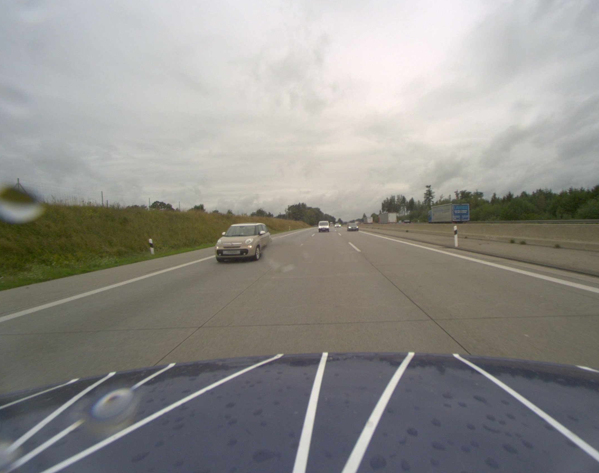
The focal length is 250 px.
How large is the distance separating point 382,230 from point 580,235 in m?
28.2

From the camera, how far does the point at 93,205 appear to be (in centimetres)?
1996

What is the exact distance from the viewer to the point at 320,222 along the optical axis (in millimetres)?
44416

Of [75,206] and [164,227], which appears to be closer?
[75,206]

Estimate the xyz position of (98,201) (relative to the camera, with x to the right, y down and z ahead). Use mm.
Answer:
(-14446, -2624, 20241)

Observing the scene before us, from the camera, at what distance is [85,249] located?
50.0 feet

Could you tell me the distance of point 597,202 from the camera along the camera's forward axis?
39.1 m

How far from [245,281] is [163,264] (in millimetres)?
6487

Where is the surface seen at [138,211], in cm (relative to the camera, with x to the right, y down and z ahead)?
(-1380, -228, 2385)

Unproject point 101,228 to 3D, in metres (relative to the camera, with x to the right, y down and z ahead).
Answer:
(-12.46, -0.56, 17.71)

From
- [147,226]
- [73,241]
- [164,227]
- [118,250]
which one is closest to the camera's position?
[73,241]

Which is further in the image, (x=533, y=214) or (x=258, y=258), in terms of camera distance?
(x=533, y=214)

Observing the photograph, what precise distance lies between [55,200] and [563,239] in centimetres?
2616

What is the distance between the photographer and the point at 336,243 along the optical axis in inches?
770

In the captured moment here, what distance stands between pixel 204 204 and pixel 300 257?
134 feet

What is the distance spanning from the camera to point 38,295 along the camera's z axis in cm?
770

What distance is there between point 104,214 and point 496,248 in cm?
2422

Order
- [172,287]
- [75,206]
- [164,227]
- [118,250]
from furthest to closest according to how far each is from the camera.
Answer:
[164,227], [75,206], [118,250], [172,287]

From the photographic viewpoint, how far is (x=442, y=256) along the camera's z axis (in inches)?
406

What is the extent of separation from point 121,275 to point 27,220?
29.1ft

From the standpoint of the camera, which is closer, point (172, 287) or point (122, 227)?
point (172, 287)

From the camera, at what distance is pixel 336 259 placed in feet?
36.1

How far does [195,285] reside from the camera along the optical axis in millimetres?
7720
